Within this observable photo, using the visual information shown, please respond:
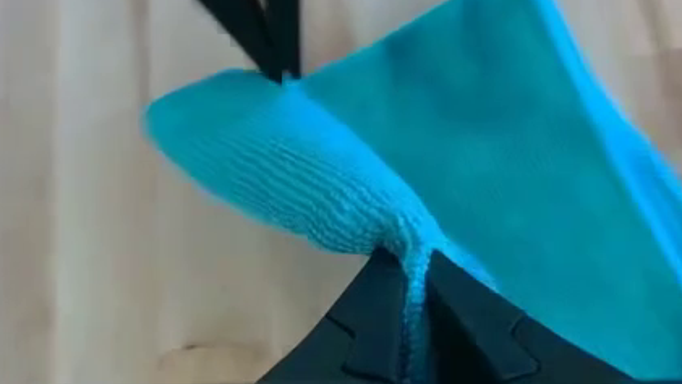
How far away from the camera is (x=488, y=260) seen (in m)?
0.162

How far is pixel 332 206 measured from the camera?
0.110 m

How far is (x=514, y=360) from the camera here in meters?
0.063

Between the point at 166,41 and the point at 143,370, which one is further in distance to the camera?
the point at 166,41

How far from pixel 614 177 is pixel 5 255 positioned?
23.4 centimetres

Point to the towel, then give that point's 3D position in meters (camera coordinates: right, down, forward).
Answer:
(397, 230), at (0.011, 0.008, 0.103)

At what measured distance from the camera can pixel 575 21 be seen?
17.6 centimetres

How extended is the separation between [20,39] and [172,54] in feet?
0.262

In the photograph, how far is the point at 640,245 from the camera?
150 mm

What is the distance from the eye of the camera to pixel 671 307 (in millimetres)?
145

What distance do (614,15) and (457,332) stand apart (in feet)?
0.487

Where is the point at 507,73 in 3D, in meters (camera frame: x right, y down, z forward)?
(0.056, -0.039, 0.171)

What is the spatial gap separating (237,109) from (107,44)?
11.9 cm

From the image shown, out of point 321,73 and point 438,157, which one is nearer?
point 438,157

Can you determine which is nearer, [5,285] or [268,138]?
[268,138]

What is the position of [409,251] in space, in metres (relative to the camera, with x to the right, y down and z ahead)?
(0.013, 0.011, 0.100)

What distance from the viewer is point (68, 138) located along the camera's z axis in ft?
0.741

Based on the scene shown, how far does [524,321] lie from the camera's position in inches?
2.85
